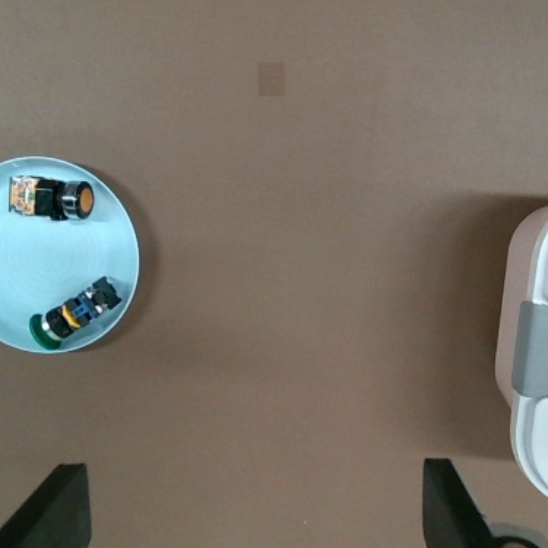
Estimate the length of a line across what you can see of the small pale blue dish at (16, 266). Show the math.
Actual size ≈ 18.3 cm
Edges: (41, 157), (41, 352)
Size in pixels = 352 - 157 = 195 px
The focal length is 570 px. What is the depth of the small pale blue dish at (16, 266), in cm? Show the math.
Depth = focal length · actual size / size in pixels = 570 · 18.3 / 195 = 53.5 cm
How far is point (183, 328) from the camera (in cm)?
54.7
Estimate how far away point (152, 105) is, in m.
0.519
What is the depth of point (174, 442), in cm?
56.4
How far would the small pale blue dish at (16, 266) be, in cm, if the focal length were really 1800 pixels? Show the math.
Depth = focal length · actual size / size in pixels = 1800 · 18.3 / 195 = 168.9 cm
